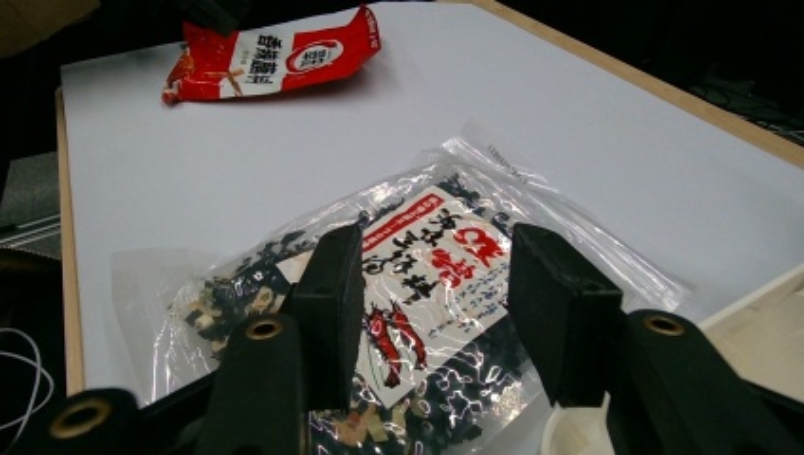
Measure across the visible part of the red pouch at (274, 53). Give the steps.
Actual span ≈ 19.9 cm
Endpoints: (177, 63), (379, 44)
Span in pixels = √((379 − 177)² + (63 − 44)²) = 203 px
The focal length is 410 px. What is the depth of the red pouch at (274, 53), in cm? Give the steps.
Depth = focal length × actual span / span in pixels = 410 × 19.9 / 203 = 40.2 cm
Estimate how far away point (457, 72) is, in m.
0.438
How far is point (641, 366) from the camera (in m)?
0.061
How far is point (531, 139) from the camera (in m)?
0.356
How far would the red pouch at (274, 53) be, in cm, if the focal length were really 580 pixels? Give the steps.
Depth = focal length × actual span / span in pixels = 580 × 19.9 / 203 = 56.9 cm
